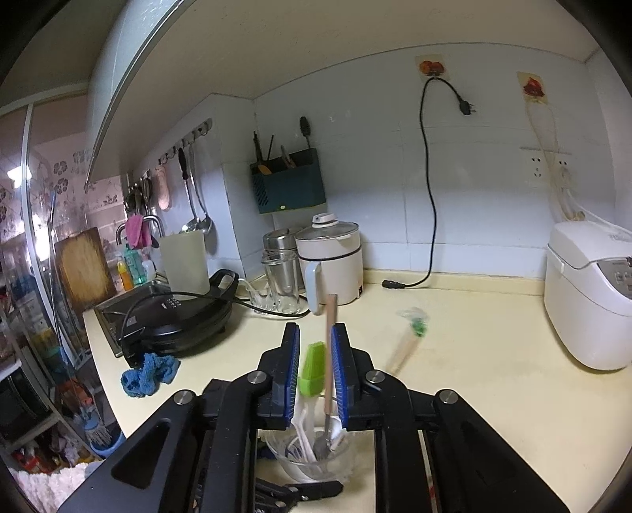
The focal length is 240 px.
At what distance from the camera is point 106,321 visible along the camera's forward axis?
69.1 centimetres

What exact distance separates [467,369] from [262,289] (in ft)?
1.65

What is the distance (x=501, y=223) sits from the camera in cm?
45.2

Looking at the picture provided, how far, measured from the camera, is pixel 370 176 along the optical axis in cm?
60.0

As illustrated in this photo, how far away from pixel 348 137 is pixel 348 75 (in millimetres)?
193

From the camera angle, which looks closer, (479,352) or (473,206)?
(479,352)

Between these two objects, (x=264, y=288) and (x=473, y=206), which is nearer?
(x=473, y=206)

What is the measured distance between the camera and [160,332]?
427 mm

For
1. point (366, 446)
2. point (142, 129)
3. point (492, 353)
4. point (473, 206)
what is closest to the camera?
point (366, 446)

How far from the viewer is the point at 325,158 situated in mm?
645

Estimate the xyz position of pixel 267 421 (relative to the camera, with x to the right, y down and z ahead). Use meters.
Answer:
(-0.015, 0.051, 0.069)

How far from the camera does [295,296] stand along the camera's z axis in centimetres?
63.8

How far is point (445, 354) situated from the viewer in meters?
0.37

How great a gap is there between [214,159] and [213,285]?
0.38 m

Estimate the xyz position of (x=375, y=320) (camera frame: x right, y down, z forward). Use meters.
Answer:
(0.141, 0.113, 0.521)

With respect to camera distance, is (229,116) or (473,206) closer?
(473,206)

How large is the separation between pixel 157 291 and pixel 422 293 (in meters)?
1.18

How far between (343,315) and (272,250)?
0.26 metres

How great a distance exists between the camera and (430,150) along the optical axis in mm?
487

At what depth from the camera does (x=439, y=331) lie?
429 millimetres

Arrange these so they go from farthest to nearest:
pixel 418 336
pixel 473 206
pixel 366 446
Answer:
pixel 473 206
pixel 418 336
pixel 366 446

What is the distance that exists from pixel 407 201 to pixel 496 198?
23.7cm

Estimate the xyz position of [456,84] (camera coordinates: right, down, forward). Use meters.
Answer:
(0.346, -0.445, 0.378)
